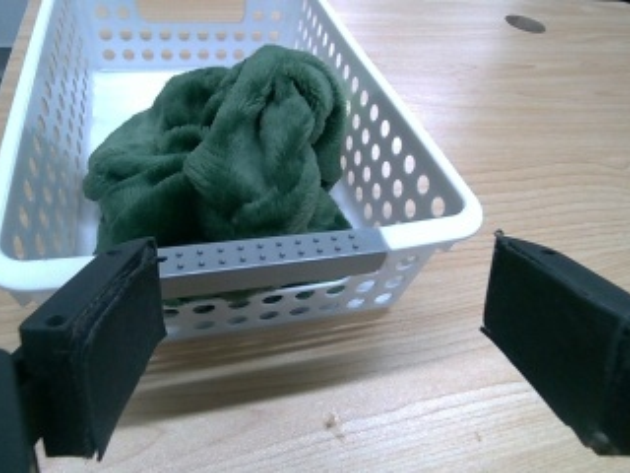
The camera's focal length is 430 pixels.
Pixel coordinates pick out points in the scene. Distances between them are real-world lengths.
Question: How far do you reckon pixel x=404, y=176 is from pixel x=564, y=81? No need to be exact. Write numbers in words.
Answer: Thirteen inches.

Question: Distance of pixel x=140, y=267 from the lens? No need to be exact. Write numbers in words.
Answer: Three inches.

Question: Distance of pixel x=140, y=267 relative to pixel x=46, y=138? No need to be exact. Write numbers in words.
Answer: Five inches.

